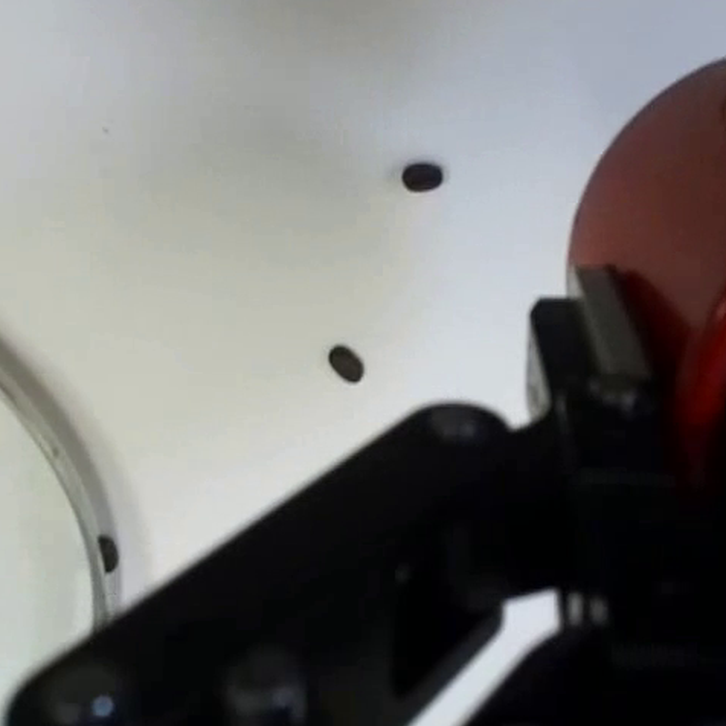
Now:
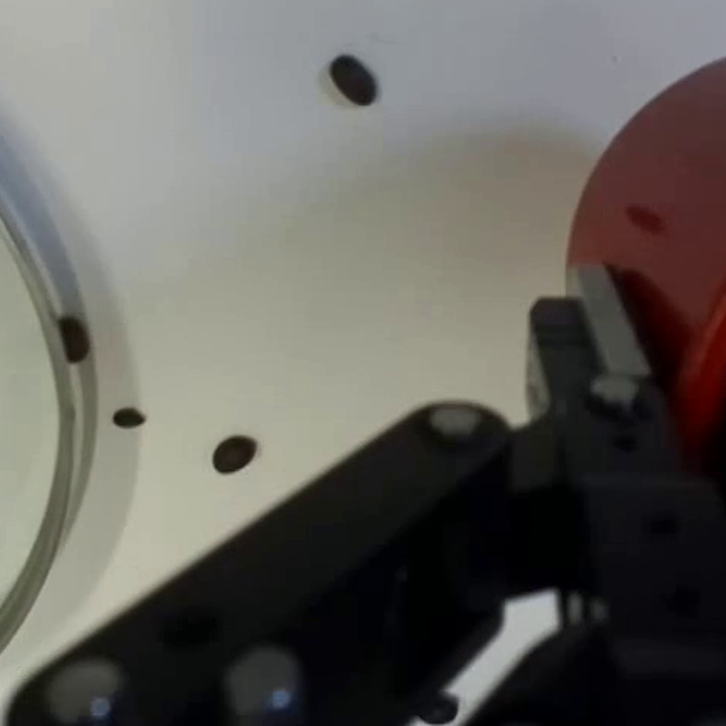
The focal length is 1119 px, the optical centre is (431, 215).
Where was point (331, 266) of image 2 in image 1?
hidden
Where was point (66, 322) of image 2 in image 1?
[102, 539]
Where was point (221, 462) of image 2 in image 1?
hidden
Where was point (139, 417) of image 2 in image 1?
hidden
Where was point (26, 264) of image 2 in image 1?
[74, 494]
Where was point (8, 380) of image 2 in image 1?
[48, 579]
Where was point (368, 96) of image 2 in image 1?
[353, 360]
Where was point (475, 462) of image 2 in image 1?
on the gripper
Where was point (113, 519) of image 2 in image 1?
hidden
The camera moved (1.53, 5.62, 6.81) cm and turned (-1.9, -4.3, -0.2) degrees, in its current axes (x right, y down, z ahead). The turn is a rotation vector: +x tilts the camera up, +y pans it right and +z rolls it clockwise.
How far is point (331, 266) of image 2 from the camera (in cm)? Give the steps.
Same point in image 1: hidden, so can't triangulate
Depth by eye ≈ 26.3 cm
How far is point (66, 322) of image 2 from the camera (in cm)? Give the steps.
Same point in image 1: (102, 539)
Lens distortion: small
Without the rotation = (102, 539) rotated by (1.9, 4.3, 0.2) degrees = (193, 492)
Parallax in y = 492 - 322 = 170 px
Pixels from centre = 492 - 215 = 277 px
Depth = (focal length × move down - pixels from centre × move ahead) / parallax = (1119 × 5.62 - 277 × 6.81) / 170 = (6288.78 - 1886.37) / 170 = 4402.41 / 170 = 25.9 cm
